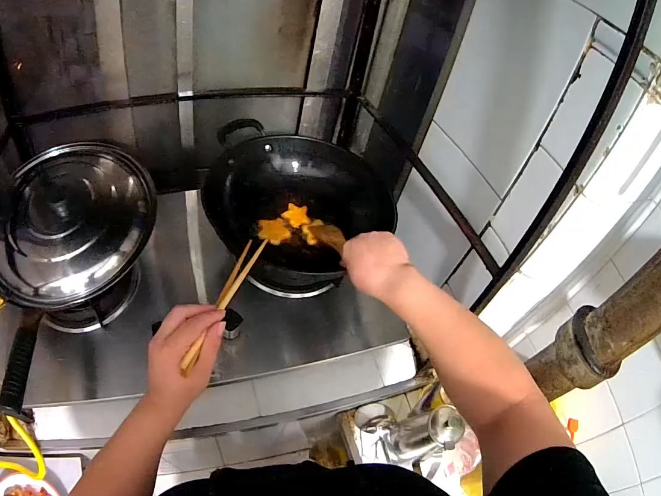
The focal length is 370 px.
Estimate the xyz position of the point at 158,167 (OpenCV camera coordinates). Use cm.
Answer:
(-40.4, -19.6, 80.3)

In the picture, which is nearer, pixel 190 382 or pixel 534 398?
pixel 534 398

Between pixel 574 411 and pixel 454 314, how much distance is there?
0.580m

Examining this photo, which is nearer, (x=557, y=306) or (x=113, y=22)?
(x=113, y=22)

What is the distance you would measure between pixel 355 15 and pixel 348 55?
10.5 centimetres

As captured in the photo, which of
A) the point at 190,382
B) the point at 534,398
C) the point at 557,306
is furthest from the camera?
the point at 557,306

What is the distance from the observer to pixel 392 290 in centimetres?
41.8

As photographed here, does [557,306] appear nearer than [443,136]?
No

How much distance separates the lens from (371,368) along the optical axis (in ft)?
2.371

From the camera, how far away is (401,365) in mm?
726

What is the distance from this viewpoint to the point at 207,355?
0.362m

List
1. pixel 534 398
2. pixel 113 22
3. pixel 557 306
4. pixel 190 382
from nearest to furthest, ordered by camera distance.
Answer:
pixel 534 398
pixel 190 382
pixel 113 22
pixel 557 306

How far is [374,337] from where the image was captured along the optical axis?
90.0cm

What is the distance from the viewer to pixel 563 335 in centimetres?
53.1

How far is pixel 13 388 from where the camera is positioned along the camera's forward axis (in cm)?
30.8

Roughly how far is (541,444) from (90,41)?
883mm

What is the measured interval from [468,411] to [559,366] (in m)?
0.330

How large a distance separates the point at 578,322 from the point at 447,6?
655 mm

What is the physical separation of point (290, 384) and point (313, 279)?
20.7 centimetres

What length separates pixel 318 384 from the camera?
2.221 ft

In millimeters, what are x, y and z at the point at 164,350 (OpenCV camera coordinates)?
(-164, 103, 335)

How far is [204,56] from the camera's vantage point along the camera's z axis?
0.653 metres

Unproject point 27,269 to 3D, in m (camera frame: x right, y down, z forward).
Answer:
(-0.513, 0.034, 0.478)
